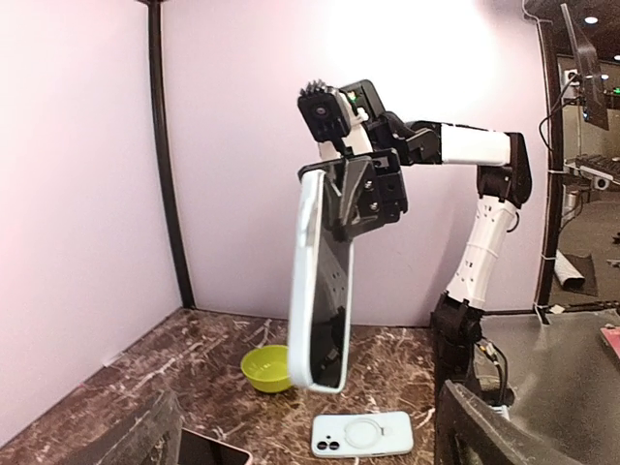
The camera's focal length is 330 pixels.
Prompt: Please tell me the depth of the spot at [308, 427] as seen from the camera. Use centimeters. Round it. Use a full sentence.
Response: Relative to the camera, the spot at [308, 427] sits at a depth of 48 cm.

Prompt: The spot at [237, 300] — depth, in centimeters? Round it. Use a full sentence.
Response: Measured from the camera, the spot at [237, 300] is 97 cm away.

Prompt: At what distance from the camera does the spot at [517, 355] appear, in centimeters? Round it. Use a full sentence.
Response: The camera sees the spot at [517, 355] at a depth of 56 cm.

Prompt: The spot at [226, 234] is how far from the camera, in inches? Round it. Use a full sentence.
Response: In camera coordinates, the spot at [226, 234] has a depth of 36 in.

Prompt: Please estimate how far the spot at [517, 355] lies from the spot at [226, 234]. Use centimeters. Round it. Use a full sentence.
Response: The vector from the spot at [517, 355] to the spot at [226, 234] has a length of 79 cm.

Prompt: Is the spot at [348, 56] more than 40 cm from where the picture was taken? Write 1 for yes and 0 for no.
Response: 1

